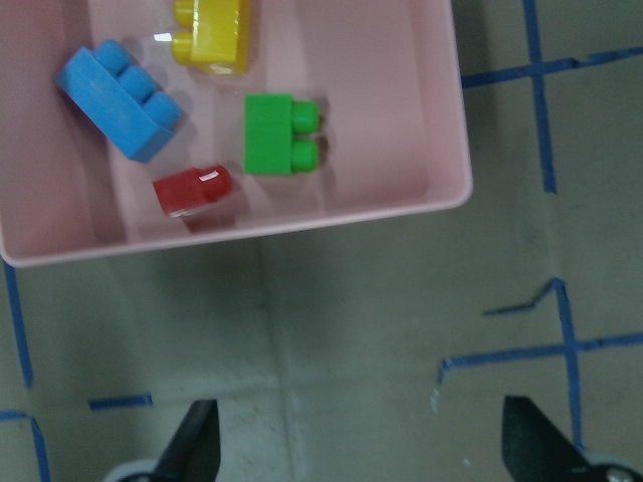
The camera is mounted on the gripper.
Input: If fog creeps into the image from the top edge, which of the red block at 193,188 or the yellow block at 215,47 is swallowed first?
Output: The yellow block.
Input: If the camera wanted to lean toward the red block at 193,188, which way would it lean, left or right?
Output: Left.
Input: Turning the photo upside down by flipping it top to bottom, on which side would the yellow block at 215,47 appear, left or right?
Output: Left.
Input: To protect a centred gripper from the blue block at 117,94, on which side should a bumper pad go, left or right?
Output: Left.
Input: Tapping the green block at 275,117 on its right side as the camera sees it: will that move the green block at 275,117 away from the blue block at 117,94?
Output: No.
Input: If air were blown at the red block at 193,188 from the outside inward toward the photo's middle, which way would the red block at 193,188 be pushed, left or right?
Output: Right.
